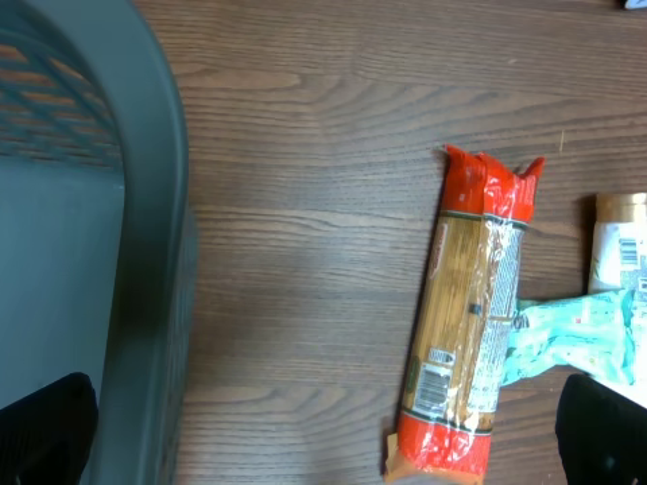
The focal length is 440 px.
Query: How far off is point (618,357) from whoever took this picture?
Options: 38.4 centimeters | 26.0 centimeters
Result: 38.4 centimeters
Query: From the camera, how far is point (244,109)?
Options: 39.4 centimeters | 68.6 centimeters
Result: 39.4 centimeters
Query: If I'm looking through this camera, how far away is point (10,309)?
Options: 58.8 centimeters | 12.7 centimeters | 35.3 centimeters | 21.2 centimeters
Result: 35.3 centimeters
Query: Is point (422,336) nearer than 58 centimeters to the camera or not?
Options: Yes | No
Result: Yes
